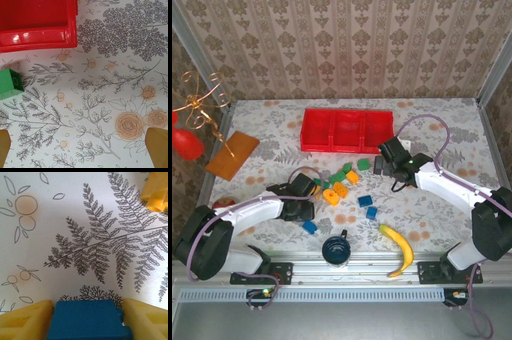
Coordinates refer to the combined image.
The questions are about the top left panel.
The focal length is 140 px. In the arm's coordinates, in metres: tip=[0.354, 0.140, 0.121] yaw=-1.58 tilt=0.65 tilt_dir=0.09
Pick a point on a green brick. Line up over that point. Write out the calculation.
Green brick: pixel (1, 84)
Where the gripper would land: (83, 124)
Error right in the picture ≈ -0.106 m
Error up in the picture ≈ 0.055 m
Picture right, in the arm's axes = (cos(yaw), sin(yaw)) = (cos(-1.58), sin(-1.58)) = (-0.009, -1.000)
Picture up, in the arm's axes = (-sin(yaw), cos(yaw)) = (1.000, -0.009)
Move = error right · picture right + error up · picture up = -0.106 · (-0.009, -1.000) + 0.055 · (1.000, -0.009) = (0.056, 0.106) m
Goal = tip + move = (0.354, 0.140) + (0.056, 0.106) = (0.410, 0.246) m
Distance to move = √(0.056² + 0.106²) = 0.120 m
Lined up before the move (within 0.02 m)? 0.120 ≥ 0.02, so no
